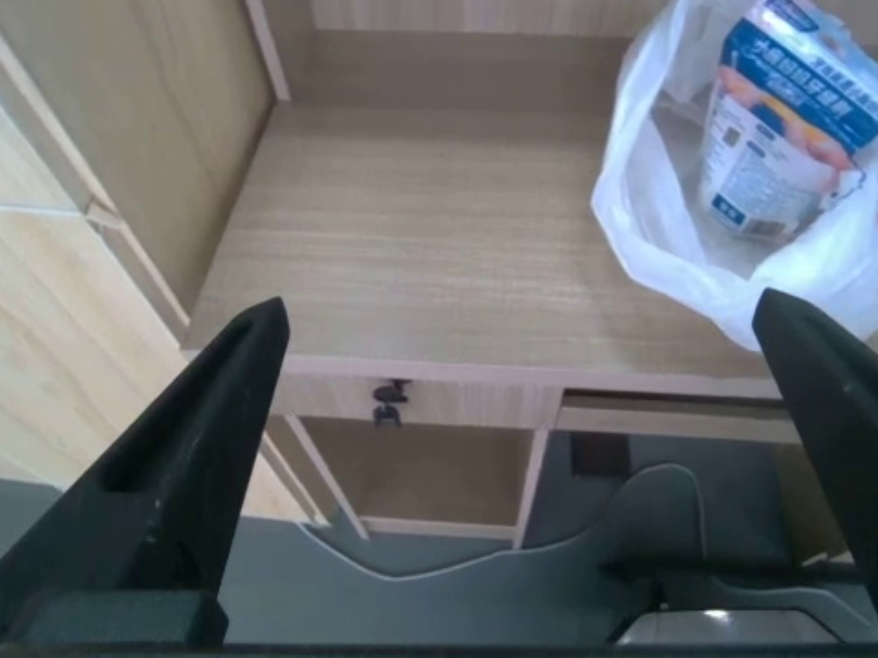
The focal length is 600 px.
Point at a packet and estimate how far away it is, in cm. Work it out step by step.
Position in the image: (805, 99)
Endpoints: (718, 75), (858, 180)
Size in the image = sqrt((858 - 718)**2 + (180 - 75)**2) = 175 px
Real size ~ 14.2 cm
Depth = focal length * real size / size in the image = 600 * 14.2 / 175 = 48.7 cm
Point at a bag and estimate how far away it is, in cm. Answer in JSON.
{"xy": [794, 271], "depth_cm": 41.0}
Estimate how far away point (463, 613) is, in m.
1.039
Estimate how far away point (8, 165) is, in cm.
38.3
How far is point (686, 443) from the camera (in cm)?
120.9
